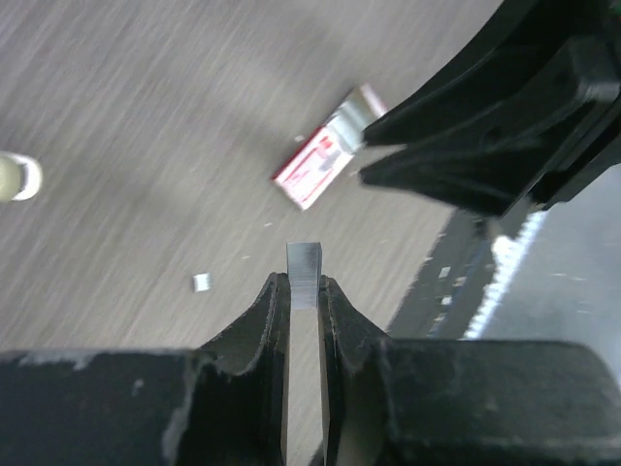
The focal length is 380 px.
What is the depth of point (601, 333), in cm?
56.2
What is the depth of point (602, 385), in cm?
3.3
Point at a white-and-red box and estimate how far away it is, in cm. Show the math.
Position in the image: (317, 162)
Edges: (316, 130), (350, 161)
Apparent size = sqrt((350 - 316)**2 + (161 - 130)**2) = 46 px
Actual size ~ 4.1 cm
Depth = focal length * actual size / apparent size = 380 * 4.1 / 46 = 33.9 cm
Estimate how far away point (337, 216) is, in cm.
36.2
